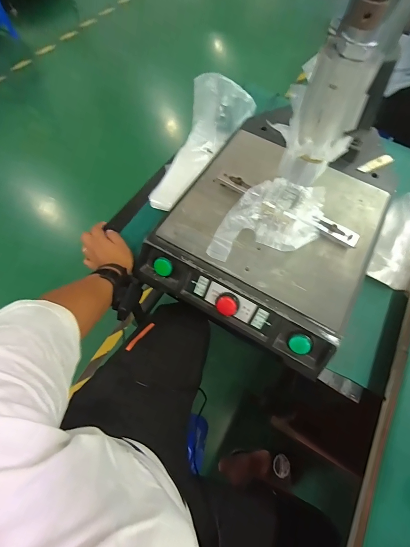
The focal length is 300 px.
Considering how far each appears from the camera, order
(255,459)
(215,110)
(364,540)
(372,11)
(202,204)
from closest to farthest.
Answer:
(372,11), (364,540), (202,204), (215,110), (255,459)

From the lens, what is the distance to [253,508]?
545 mm

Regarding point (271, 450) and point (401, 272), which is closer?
point (401, 272)

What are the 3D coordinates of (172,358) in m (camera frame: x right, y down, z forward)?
(-0.066, 0.176, 0.620)

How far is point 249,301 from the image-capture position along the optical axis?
0.526 metres

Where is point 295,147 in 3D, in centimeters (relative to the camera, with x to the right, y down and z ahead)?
(12.2, -17.0, 40.3)

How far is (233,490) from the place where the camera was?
1.834ft

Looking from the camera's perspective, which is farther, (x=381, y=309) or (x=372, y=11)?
(x=381, y=309)

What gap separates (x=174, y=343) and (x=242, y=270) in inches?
8.80

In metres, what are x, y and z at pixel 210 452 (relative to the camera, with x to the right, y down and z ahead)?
(0.018, 0.610, 1.024)

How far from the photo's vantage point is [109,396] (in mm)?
534

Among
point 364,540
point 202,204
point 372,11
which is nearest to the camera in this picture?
point 372,11

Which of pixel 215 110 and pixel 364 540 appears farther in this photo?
pixel 215 110

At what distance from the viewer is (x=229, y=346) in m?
1.108

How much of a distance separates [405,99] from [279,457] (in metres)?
1.481

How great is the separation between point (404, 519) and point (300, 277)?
352 millimetres

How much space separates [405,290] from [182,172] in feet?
1.784

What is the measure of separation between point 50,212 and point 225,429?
2333mm

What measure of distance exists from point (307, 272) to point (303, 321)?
88mm

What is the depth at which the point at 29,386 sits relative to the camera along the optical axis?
0.218 m

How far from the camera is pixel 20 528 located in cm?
14.5

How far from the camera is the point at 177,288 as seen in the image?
571 mm

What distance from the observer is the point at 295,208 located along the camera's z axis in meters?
0.544
